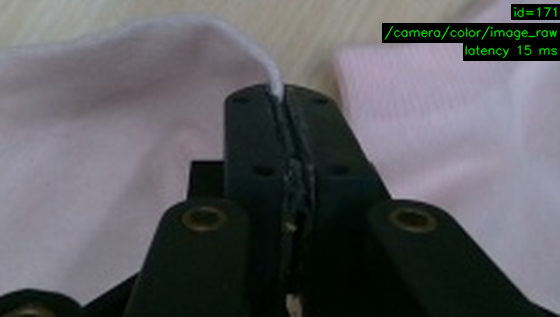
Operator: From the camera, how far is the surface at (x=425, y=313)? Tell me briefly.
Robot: About 0.060 m from the camera.
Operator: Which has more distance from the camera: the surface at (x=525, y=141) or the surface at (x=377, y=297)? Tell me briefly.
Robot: The surface at (x=525, y=141).
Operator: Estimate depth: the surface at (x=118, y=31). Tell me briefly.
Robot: Roughly 0.117 m from the viewpoint.
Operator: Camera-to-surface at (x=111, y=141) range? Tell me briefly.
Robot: Roughly 0.120 m.
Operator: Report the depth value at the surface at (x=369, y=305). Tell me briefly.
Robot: Roughly 0.080 m from the viewpoint.
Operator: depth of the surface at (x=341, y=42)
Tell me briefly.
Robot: I'd say 0.145 m.
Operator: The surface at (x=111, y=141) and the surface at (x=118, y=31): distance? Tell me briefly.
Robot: That's roughly 0.024 m.
